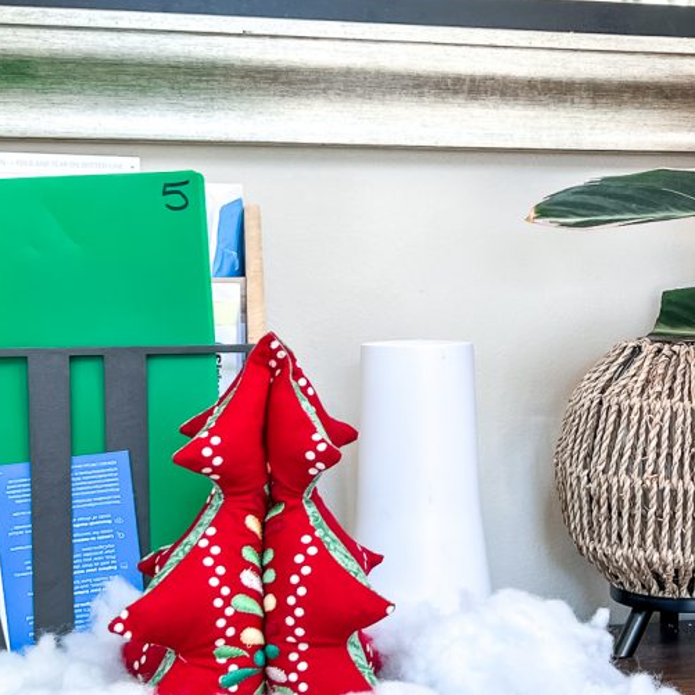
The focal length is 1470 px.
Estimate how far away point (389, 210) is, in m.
1.222
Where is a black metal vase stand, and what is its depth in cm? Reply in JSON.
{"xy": [684, 608], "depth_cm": 107.3}
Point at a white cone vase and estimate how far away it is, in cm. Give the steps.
Location: (421, 472)
Edge pixels: (412, 341), (434, 605)
Apparent span = √((434 − 412)² + (605 − 341)²) = 265 px
Actual span ≈ 19.0 cm
Distance from the camera = focal length × actual span ÷ apparent span = 1470 × 19.0 ÷ 265 = 105.4 cm
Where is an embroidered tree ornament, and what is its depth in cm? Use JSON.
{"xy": [260, 556], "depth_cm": 91.7}
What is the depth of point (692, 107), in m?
1.252
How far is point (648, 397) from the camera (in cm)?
105.2
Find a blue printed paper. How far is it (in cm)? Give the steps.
Location: (88, 536)
Edge pixels: (9, 645), (128, 457)
Apparent span = √((128 − 9)² + (645 − 457)²) = 222 px
Actual span ≈ 15.4 cm
Distance from the camera = focal length × actual span ÷ apparent span = 1470 × 15.4 ÷ 222 = 102.0 cm
